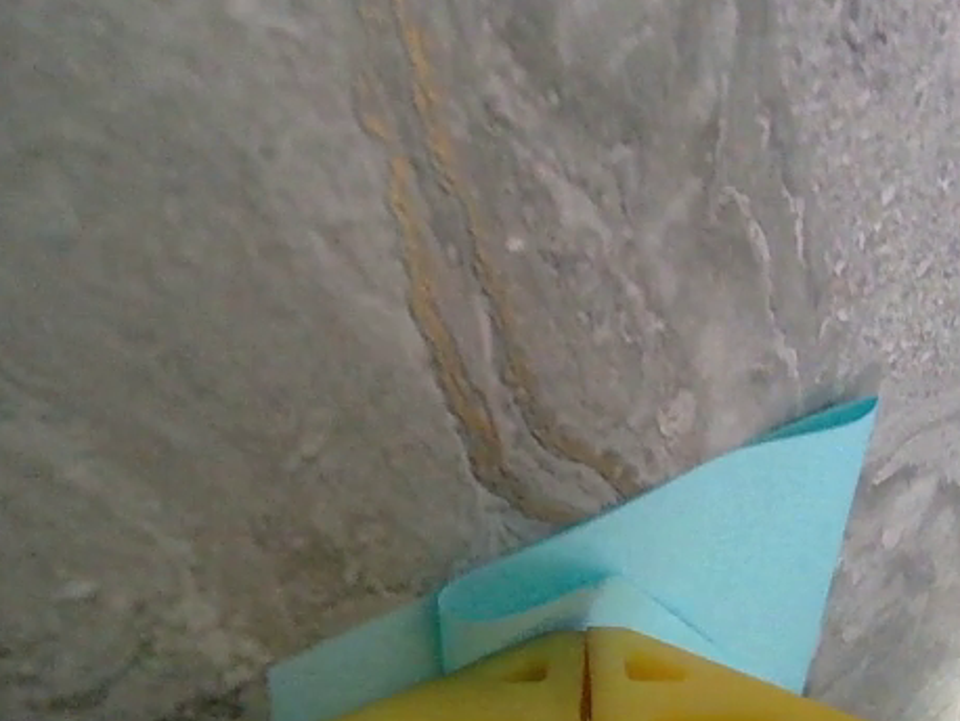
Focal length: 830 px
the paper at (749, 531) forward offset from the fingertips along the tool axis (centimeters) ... 2.4
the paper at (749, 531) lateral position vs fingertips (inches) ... 0.9 to the right
